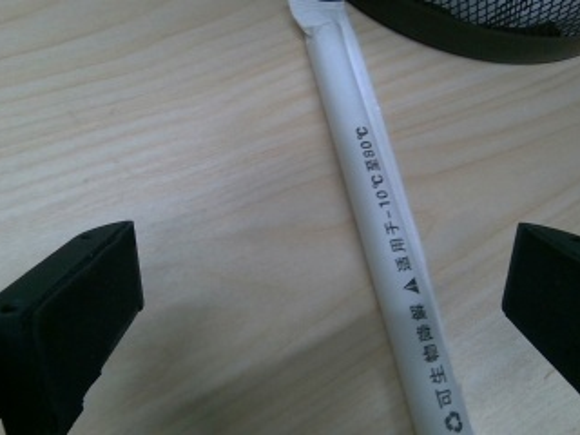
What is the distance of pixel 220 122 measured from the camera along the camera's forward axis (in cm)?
13.8

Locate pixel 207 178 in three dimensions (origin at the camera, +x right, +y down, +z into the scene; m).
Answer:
(-0.027, -0.013, 0.130)

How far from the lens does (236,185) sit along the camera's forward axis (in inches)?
5.14

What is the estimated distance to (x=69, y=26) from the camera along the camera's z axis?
0.146 meters

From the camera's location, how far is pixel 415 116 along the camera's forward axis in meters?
0.149

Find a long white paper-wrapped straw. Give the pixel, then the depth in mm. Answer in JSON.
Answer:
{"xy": [383, 225], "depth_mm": 121}

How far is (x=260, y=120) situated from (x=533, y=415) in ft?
0.415

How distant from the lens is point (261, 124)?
0.140m

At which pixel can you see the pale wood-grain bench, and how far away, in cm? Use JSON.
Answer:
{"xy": [86, 109], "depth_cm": 13.4}

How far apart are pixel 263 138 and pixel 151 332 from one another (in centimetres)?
7.3

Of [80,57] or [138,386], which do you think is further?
[80,57]

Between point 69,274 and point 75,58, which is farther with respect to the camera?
point 75,58

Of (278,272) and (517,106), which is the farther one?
(517,106)

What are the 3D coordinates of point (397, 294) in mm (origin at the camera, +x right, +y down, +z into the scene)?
(31, 22, 114)

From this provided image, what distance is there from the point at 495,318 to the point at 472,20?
11.1 cm

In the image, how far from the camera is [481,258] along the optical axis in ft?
0.431

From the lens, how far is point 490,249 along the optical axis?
13.3cm

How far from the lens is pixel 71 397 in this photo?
0.064 metres

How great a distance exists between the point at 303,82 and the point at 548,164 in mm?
97
